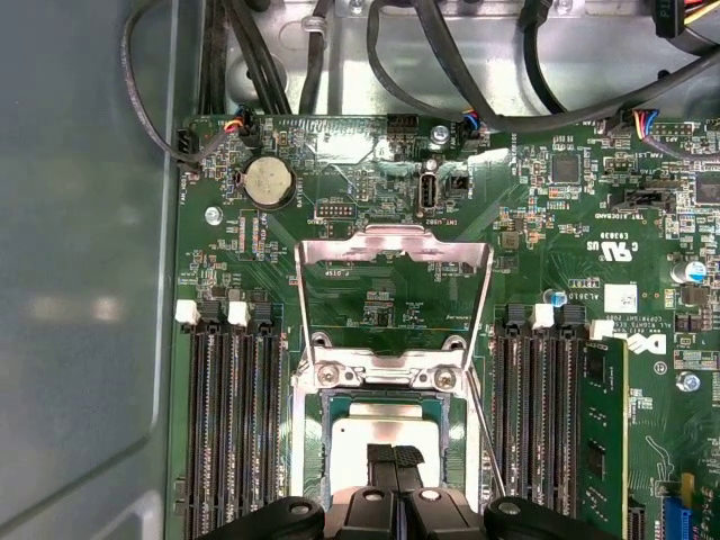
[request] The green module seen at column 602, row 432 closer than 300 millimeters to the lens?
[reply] Yes.
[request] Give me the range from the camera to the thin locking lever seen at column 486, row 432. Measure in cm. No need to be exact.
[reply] ~18 centimeters.
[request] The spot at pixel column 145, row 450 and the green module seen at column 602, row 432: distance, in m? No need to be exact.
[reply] ~0.17 meters.
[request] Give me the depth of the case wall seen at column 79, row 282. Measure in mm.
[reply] ~133 millimeters.
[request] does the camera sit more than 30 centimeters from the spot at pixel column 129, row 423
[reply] No.
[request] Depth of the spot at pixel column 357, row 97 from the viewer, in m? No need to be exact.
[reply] ~0.20 meters.
